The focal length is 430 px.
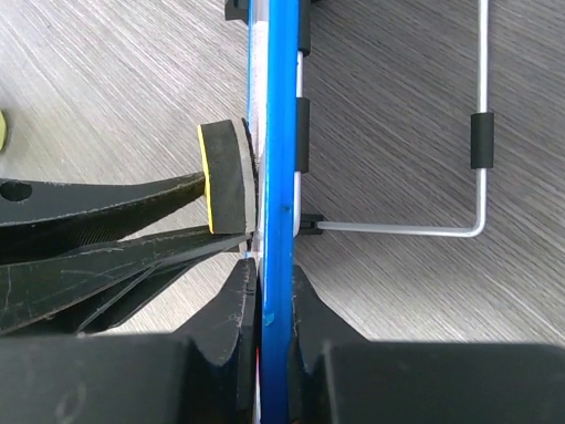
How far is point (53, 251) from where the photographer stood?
0.15 m

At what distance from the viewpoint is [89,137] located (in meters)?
0.44

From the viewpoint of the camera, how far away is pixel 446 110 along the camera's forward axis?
235mm

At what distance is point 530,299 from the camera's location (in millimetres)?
211

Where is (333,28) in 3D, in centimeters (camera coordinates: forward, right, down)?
(27.6, 3.2, -11.7)

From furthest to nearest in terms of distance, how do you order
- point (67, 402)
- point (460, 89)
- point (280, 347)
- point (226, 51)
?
point (226, 51) → point (460, 89) → point (280, 347) → point (67, 402)

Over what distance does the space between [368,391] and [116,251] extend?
133 mm

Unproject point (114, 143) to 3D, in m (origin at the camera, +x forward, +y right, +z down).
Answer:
(0.413, -0.160, -0.065)

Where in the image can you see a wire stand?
[478, 121]

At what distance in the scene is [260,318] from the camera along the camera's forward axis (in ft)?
0.35

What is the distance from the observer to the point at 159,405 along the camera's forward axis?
0.04 meters

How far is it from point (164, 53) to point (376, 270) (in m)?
0.26

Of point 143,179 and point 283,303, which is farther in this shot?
point 143,179

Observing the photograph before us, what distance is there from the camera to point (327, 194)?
27.8 cm

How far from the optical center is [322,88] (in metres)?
0.28

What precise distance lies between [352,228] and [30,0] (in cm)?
49.9

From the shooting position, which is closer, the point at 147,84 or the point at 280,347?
the point at 280,347
